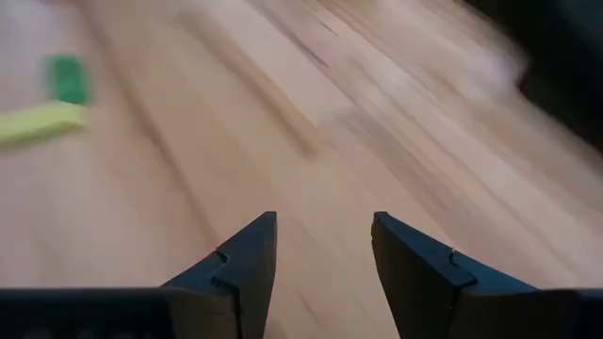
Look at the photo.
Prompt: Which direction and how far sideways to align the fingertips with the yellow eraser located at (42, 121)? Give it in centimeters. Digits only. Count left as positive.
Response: +16.7

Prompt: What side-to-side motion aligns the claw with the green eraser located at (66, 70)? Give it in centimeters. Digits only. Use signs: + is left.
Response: +17.6

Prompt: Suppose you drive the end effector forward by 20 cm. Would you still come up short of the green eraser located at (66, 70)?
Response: No

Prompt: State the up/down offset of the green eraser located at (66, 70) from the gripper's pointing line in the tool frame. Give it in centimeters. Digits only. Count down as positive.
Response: -4.8

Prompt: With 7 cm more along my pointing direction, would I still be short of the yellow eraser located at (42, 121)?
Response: Yes

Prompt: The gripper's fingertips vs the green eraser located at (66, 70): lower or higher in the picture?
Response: Lower

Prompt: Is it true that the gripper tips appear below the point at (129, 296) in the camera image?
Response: No

